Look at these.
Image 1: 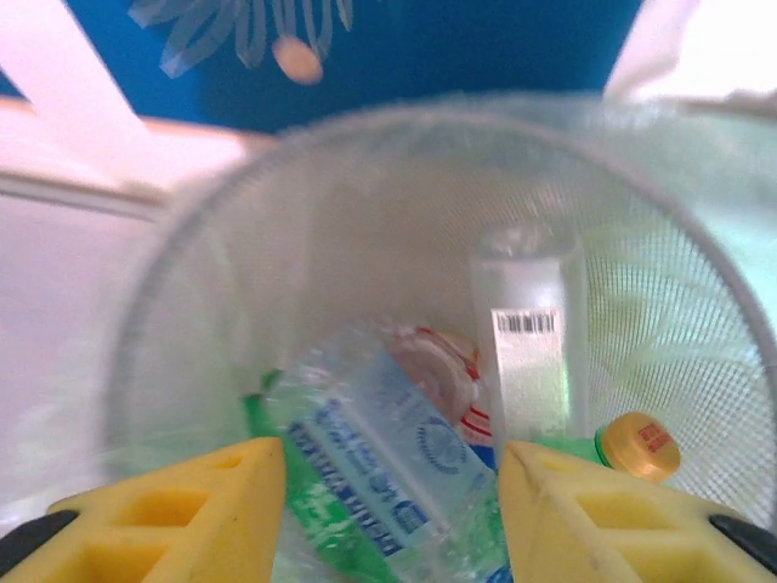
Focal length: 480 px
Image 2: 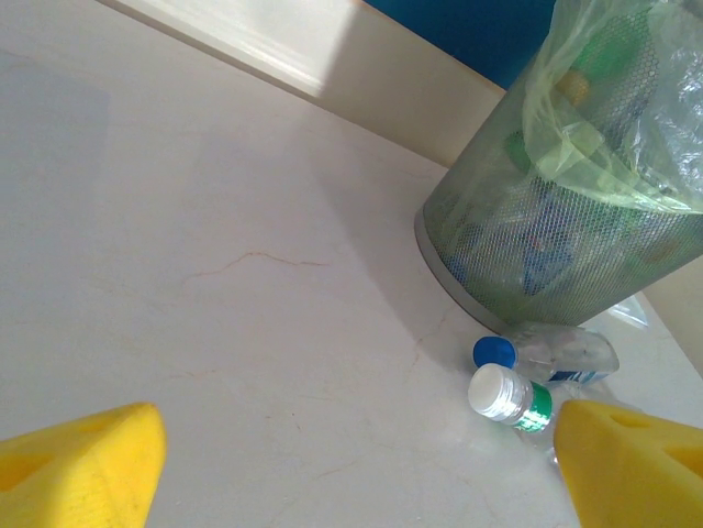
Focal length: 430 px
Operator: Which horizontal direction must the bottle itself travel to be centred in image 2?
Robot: left
